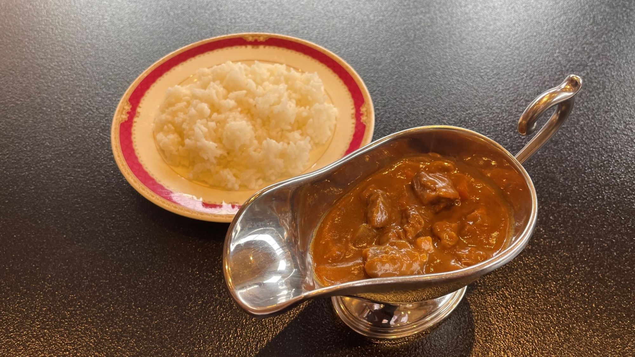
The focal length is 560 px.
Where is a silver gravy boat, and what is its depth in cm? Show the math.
Position in the image: (311, 194)
Endpoints: (230, 291), (581, 85)
Span in the image = sqrt((581 - 230)^2 + (291 - 85)^2) = 407 px
Real span: about 23.6 cm
Distance = focal length * real span / span in the image = 560 * 23.6 / 407 = 32.5 cm
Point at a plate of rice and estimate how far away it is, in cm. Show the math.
Position in the image: (236, 121)
Endpoints: (114, 153), (365, 88)
Span in the image = sqrt((365 - 114)^2 + (153 - 88)^2) = 259 px
Real span: about 21.3 cm
Distance = focal length * real span / span in the image = 560 * 21.3 / 259 = 46.1 cm
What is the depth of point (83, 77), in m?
0.564
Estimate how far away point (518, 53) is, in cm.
54.2
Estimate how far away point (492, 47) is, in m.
0.550
